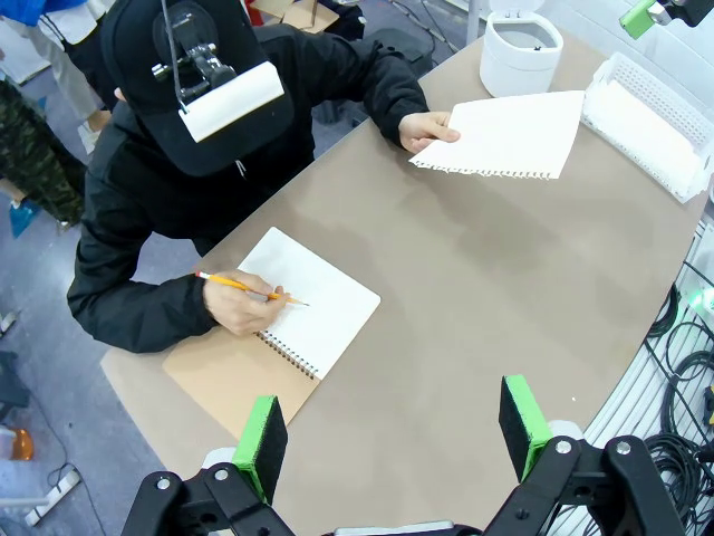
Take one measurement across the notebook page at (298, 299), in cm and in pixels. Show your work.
Physical size ≈ 13.2 cm
Edges: (272, 334), (326, 262)
Size in the image = √((326 - 272)² + (334 - 262)²) = 90 px
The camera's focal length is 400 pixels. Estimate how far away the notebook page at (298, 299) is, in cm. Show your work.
Depth = focal length × physical size / size in the image = 400 × 13.2 / 90 = 58.7 cm
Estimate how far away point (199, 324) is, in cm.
53.2
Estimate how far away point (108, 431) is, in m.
1.365
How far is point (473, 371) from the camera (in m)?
0.522
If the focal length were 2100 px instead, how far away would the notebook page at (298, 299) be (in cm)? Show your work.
Depth = focal length × physical size / size in the image = 2100 × 13.2 / 90 = 308.0 cm
